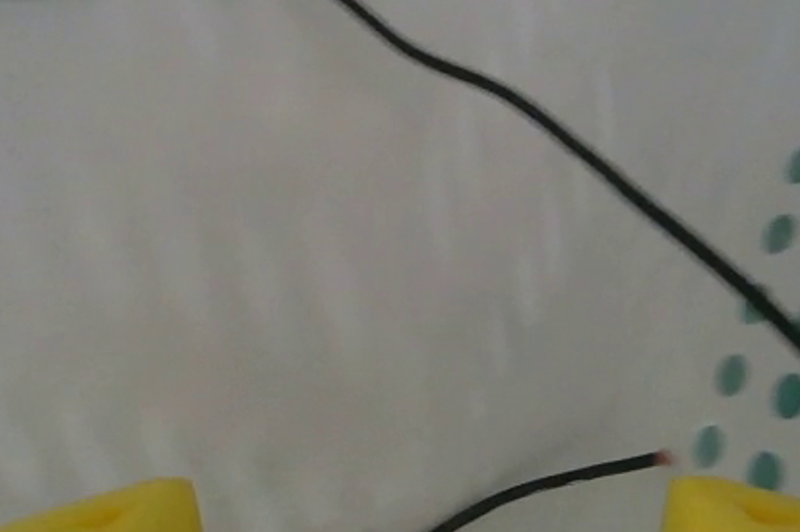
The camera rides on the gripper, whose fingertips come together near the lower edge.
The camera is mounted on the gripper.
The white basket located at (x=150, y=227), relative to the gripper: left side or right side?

left

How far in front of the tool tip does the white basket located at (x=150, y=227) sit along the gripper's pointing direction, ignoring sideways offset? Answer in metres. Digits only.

0.058

